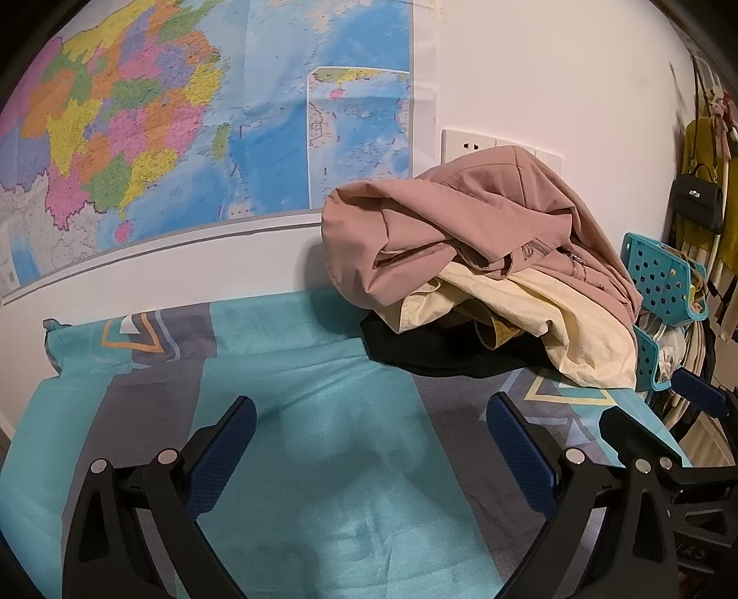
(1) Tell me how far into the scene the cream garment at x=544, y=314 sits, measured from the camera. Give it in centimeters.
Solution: 23.8 centimeters
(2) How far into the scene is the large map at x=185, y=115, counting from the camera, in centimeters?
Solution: 22.3 centimeters
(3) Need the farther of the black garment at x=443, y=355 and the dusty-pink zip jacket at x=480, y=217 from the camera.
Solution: The black garment
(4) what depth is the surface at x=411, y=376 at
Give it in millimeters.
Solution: 315 millimeters
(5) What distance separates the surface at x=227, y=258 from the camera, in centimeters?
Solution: 34.0 centimeters
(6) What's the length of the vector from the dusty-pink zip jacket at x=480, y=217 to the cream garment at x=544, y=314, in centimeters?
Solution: 11.1 centimeters
